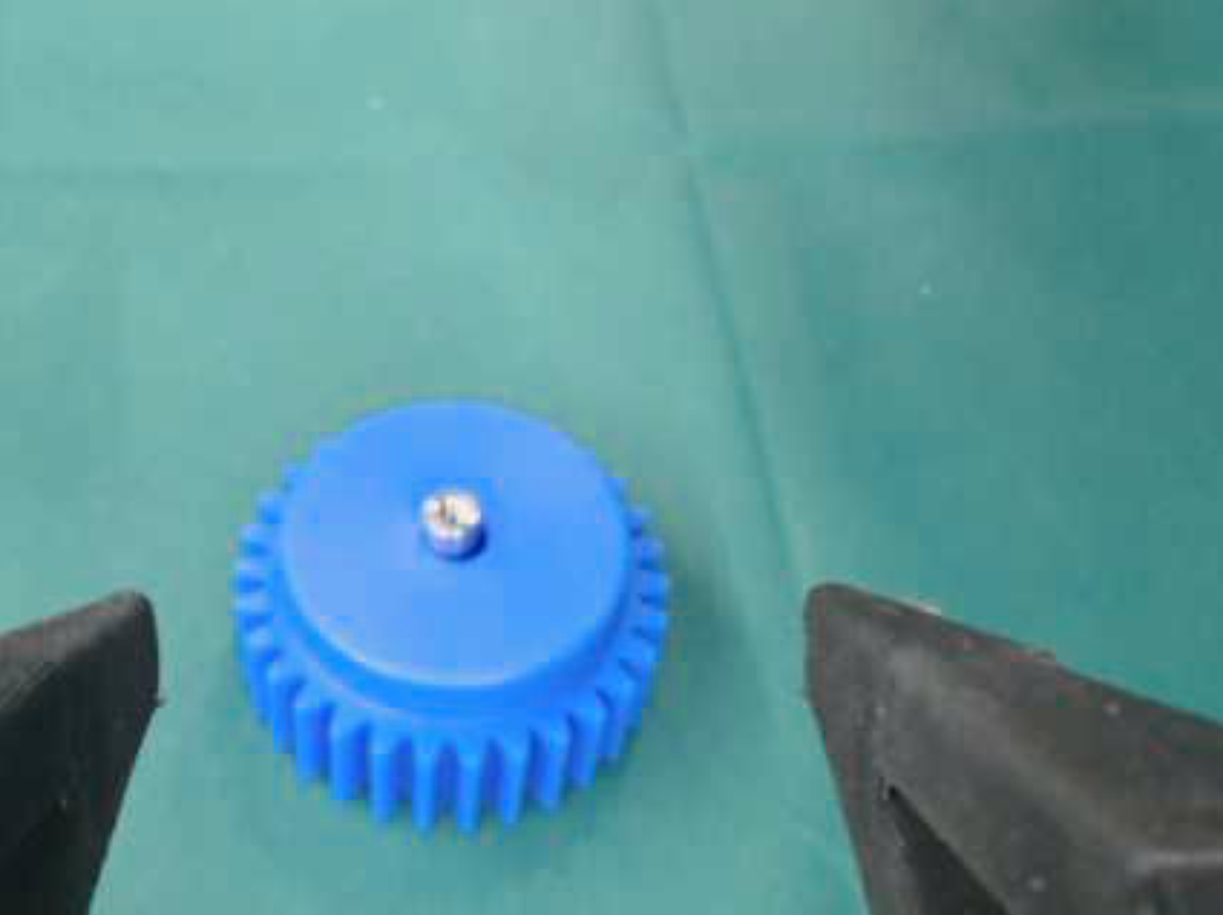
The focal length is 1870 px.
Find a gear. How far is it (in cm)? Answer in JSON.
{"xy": [450, 614], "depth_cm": 37.8}
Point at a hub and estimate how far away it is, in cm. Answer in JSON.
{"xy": [453, 522], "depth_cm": 38.6}
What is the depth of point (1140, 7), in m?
0.559
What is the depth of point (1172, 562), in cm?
44.2
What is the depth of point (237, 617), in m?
0.395
